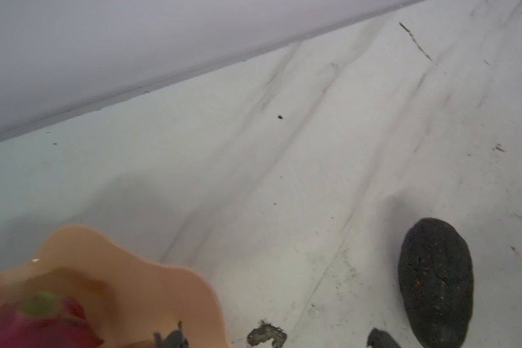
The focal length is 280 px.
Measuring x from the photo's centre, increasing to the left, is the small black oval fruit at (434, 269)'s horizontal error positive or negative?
Negative.
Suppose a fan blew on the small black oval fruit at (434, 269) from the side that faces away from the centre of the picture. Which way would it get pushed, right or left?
Left.
